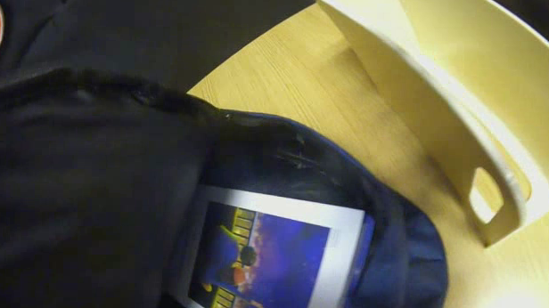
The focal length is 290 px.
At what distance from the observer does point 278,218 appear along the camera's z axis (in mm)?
233

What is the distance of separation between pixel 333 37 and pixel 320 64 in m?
0.062

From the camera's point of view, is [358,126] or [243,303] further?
[358,126]

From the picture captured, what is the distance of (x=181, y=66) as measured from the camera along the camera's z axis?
1.333ft

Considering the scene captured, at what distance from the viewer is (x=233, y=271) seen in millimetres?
236

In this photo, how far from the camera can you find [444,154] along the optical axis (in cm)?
19.1

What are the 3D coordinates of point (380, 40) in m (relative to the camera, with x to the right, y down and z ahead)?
(0.059, -0.076, 0.144)

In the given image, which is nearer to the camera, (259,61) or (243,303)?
(243,303)

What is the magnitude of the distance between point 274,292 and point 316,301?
3.8 cm

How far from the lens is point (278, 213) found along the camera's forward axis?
23.6cm

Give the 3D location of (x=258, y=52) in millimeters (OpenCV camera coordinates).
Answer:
(-22, -197, 456)

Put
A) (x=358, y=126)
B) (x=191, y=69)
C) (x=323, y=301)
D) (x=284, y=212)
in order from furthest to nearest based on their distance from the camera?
(x=191, y=69) → (x=358, y=126) → (x=284, y=212) → (x=323, y=301)

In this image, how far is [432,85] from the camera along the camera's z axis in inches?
4.85

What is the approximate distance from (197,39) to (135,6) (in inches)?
4.54

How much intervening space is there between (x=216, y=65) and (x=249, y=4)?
131 mm

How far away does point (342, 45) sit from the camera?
0.370 meters

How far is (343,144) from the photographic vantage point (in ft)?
0.993

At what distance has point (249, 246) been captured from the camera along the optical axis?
23.7 centimetres

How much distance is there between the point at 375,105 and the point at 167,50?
0.295 metres

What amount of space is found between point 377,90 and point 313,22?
0.207 metres

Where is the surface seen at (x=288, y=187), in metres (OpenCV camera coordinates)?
(0.012, 0.032, 0.245)

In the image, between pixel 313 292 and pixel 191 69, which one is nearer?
pixel 313 292

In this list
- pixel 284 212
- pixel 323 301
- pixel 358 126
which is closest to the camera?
pixel 323 301
